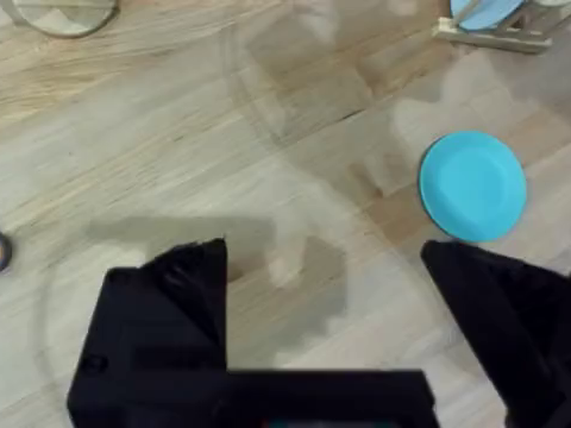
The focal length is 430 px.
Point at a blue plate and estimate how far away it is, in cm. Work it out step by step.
Location: (472, 180)
Edges: (419, 186), (526, 186)
Apparent span = 526 - 419 = 107 px
Physical span ~ 11.5 cm
Distance from the camera = focal length * physical span / apparent span = 430 * 11.5 / 107 = 46.2 cm
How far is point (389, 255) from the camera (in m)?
0.431
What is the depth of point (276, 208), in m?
0.424
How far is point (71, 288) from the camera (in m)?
0.394
